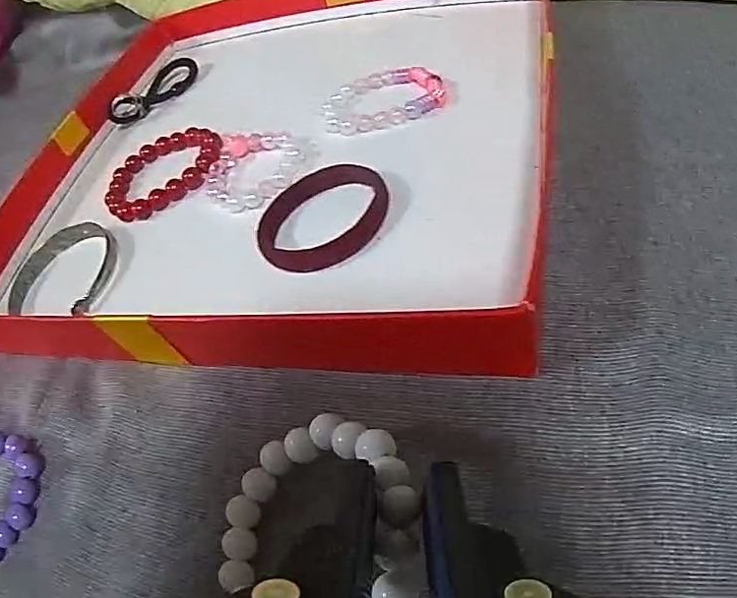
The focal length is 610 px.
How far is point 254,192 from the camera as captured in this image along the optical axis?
25.0cm

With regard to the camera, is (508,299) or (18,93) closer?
(508,299)

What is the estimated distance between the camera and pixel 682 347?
0.523 ft

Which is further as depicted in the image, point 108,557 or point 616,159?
point 616,159

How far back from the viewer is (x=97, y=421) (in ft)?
0.651

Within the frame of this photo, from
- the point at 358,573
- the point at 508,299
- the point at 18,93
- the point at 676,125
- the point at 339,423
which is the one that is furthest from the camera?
the point at 18,93

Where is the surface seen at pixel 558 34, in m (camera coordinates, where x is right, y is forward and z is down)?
(0.101, 0.294, -0.144)

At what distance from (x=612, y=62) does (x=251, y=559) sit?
268 millimetres

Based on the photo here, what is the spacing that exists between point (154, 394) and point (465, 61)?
0.210 meters

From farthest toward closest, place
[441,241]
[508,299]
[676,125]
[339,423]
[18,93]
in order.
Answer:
[18,93], [676,125], [441,241], [508,299], [339,423]

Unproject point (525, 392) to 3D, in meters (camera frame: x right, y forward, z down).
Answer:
(0.044, 0.164, 0.026)

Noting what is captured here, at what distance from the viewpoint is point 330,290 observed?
0.666 ft

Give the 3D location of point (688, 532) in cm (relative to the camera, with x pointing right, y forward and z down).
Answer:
(7.8, 12.6, 5.7)

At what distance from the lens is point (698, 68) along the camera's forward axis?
9.89 inches

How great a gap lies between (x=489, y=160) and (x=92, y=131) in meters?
0.246

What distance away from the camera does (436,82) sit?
0.261 metres

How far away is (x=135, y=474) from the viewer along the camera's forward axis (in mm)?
180

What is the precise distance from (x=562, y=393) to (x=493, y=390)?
0.020 meters

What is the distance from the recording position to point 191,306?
21.8 cm

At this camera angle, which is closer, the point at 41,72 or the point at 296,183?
the point at 296,183

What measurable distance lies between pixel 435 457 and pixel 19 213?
0.849 feet

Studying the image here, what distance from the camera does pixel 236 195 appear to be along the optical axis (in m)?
0.252

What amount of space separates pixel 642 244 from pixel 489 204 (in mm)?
56
